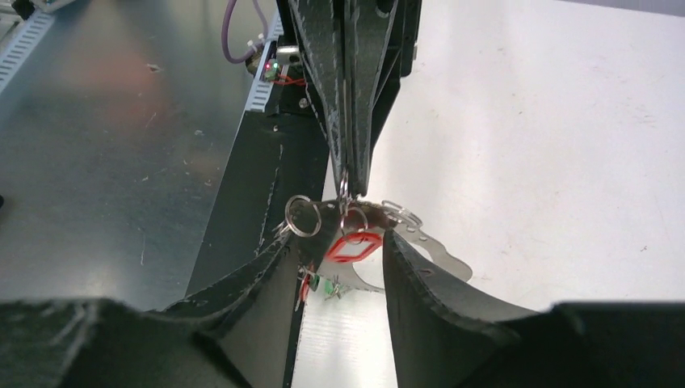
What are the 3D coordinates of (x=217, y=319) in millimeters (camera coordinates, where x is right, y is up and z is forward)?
(-22, -21, 60)

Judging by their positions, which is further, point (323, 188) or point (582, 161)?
point (582, 161)

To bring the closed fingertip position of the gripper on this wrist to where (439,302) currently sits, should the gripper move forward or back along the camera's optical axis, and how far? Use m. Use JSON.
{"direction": "back", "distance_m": 0.074}

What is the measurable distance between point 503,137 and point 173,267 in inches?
18.37

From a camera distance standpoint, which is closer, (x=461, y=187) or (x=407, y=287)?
(x=407, y=287)

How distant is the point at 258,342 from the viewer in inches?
2.91

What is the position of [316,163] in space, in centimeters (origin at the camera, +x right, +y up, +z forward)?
(-3.5, 4.4, 45.9)

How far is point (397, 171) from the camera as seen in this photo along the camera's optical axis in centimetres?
46.2

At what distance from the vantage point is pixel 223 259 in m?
0.395

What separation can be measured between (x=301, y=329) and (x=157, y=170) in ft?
0.885

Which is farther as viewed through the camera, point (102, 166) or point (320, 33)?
point (102, 166)

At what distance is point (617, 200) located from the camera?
1.528ft

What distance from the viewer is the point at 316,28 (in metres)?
0.150

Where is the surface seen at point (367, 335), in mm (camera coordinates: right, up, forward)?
(26, -146, 369)

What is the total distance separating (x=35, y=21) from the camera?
544 mm

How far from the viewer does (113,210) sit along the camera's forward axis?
0.414 meters

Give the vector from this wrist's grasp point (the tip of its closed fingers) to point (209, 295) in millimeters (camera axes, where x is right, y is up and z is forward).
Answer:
(-30, -5, -69)

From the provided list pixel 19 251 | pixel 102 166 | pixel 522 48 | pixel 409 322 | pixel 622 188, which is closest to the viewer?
pixel 409 322

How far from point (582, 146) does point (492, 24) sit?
27.0 centimetres

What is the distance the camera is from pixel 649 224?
1.484 ft

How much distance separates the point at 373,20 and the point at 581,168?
0.466 meters

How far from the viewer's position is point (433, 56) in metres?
0.564

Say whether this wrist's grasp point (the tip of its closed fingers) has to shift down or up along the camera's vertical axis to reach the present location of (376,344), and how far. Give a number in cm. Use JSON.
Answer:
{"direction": "down", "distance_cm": 13.7}

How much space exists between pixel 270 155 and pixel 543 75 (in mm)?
458

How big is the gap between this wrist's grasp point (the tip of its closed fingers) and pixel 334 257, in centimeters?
3.7

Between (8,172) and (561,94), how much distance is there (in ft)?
2.562

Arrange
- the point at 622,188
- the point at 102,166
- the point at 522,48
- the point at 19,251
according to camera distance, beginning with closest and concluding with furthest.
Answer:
1. the point at 19,251
2. the point at 102,166
3. the point at 622,188
4. the point at 522,48
